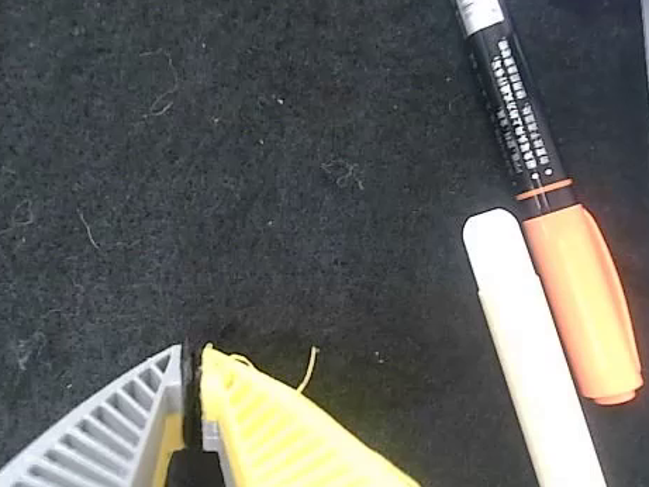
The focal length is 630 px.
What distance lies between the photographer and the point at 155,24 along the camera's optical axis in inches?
5.68

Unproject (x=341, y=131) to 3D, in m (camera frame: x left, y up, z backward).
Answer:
(-0.004, 0.025, -0.146)

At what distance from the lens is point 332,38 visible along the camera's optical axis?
149 millimetres

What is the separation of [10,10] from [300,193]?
0.077 metres

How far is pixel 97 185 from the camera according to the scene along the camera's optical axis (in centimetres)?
13.7

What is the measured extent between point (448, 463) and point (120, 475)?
7.6 cm

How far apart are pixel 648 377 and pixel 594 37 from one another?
0.079 m

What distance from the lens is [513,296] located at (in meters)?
0.139

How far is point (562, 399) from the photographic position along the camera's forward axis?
0.137 meters

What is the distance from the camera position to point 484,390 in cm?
14.2

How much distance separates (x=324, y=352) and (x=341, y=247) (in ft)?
0.078

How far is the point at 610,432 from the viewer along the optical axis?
144 millimetres

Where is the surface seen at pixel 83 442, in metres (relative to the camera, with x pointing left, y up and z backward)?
(0.037, -0.031, -0.096)

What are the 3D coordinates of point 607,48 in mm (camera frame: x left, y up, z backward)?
(-66, 45, -156)

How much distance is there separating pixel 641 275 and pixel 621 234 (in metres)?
0.010

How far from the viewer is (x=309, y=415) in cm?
10.5

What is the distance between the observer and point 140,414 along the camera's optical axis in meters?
0.106
